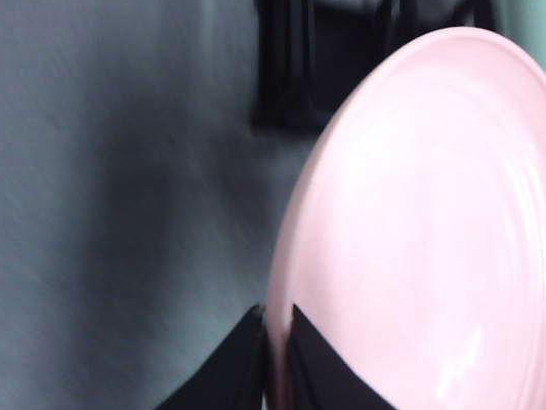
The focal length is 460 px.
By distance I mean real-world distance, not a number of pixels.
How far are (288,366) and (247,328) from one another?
1.2 cm

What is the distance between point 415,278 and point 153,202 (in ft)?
0.619

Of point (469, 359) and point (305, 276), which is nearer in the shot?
point (305, 276)

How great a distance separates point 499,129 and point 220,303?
0.627 feet

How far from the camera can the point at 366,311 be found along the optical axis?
0.145m

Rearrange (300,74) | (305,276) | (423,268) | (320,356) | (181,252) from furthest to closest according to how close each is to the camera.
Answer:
(181,252)
(300,74)
(423,268)
(305,276)
(320,356)

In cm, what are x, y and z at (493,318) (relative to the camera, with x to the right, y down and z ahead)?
(9.1, 4.7, 19.3)

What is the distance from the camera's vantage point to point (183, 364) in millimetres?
282

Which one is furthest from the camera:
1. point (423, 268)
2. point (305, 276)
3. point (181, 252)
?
point (181, 252)

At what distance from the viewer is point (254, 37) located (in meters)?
0.356

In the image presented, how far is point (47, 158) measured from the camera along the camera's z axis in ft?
0.932

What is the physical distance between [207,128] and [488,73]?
197mm

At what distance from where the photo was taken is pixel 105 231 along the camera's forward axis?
0.285 meters

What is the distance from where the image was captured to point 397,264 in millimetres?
156

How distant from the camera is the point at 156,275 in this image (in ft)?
0.949

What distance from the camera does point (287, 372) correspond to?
0.103 meters

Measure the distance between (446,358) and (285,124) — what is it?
0.672 ft

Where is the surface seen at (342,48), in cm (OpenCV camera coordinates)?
(5.6, -12.5, 37.4)

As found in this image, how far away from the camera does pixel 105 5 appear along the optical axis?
321 mm

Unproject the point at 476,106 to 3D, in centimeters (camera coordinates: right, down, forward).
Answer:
(7.8, -3.8, 17.9)

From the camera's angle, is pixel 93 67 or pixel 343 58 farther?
pixel 343 58

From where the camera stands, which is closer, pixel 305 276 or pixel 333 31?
pixel 305 276

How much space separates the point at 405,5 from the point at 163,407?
0.317 metres
